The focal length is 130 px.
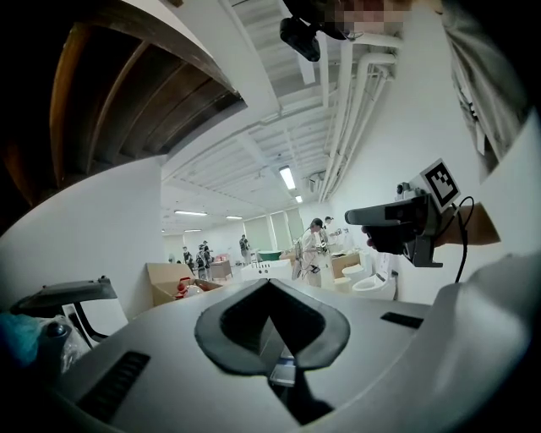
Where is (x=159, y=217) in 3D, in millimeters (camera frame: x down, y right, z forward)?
(-11, -1328, 1276)

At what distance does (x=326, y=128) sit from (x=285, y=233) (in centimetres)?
412.5

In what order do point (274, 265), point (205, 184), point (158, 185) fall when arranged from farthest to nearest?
point (274, 265) > point (205, 184) > point (158, 185)

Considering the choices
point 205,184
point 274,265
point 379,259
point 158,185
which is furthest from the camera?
point 274,265

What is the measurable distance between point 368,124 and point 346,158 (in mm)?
988

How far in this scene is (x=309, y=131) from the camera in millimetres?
1734

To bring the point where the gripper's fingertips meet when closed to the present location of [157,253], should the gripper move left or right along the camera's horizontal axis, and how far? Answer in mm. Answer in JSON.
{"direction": "left", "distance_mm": 1270}

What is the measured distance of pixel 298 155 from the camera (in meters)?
2.39

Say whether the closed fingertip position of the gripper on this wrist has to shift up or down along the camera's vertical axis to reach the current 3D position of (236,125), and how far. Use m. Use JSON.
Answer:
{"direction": "up", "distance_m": 1.031}

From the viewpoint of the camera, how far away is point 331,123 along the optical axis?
1540 mm

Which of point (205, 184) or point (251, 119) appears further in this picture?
point (205, 184)

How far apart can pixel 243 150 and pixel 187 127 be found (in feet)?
3.14

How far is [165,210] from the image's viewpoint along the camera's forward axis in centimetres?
329.4

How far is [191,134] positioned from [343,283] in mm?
3254

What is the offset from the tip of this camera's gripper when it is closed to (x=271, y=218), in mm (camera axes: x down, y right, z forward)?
(-54, 125, 5288)

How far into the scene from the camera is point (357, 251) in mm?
2613

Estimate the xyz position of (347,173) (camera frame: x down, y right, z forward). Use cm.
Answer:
(-106.9, 186.2, 266.7)

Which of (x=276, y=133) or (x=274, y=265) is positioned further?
(x=274, y=265)

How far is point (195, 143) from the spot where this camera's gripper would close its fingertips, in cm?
166.9

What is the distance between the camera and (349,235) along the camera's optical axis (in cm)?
372.4

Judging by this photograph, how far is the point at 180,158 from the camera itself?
54.18 inches

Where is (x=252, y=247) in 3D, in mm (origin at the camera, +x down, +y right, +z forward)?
(1238, -701, 5381)

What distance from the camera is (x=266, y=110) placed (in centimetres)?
102.0

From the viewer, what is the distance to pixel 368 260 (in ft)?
6.95

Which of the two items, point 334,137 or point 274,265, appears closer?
point 334,137

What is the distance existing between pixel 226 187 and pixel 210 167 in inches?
41.37

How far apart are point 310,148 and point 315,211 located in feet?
10.64
